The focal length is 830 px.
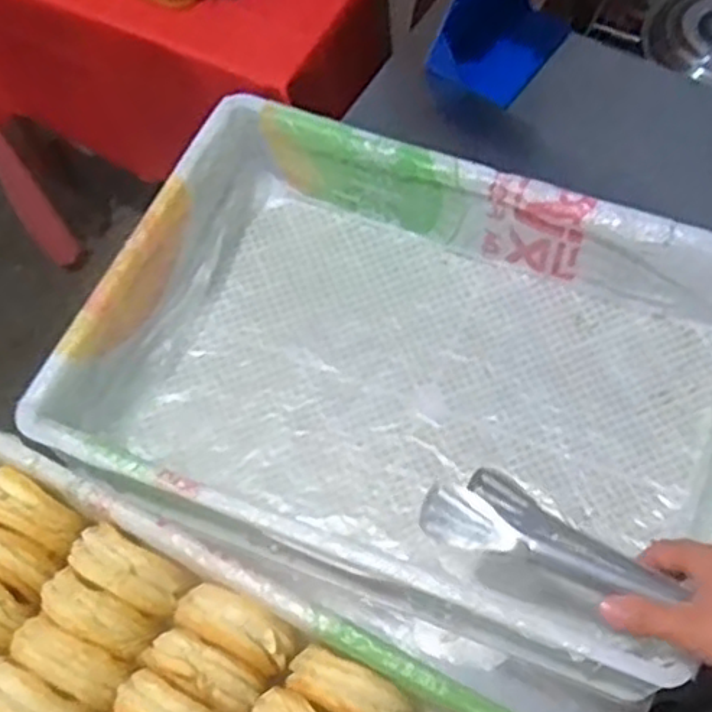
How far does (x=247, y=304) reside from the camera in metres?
0.923

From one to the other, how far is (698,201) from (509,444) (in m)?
0.434

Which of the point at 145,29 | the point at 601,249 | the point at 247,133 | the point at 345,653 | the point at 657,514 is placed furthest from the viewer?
the point at 145,29

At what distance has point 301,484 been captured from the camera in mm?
812

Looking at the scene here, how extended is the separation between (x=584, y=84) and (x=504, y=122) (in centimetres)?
12.2

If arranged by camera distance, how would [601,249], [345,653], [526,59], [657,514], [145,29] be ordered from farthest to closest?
[145,29]
[526,59]
[601,249]
[657,514]
[345,653]

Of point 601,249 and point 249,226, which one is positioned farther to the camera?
point 249,226

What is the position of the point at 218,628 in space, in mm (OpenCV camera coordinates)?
(-109, 219, 651)

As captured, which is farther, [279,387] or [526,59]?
[526,59]

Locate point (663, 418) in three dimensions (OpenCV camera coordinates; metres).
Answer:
(0.313, 0.063, 0.810)

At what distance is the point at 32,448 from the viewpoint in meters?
0.733

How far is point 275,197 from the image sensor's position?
3.204 ft

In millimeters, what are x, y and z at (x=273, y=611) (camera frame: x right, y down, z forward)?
(-64, 201, 636)

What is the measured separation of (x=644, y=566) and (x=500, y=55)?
2.379ft

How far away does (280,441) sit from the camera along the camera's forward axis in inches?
32.87

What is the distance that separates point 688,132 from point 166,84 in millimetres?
773

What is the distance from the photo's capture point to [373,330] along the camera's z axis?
0.889 meters

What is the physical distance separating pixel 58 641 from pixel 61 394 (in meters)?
0.217

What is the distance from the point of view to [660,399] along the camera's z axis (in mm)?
820

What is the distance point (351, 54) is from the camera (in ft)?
4.162

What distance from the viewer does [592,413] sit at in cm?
82.4

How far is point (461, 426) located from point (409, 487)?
3.35 inches

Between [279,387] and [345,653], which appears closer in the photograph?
[345,653]
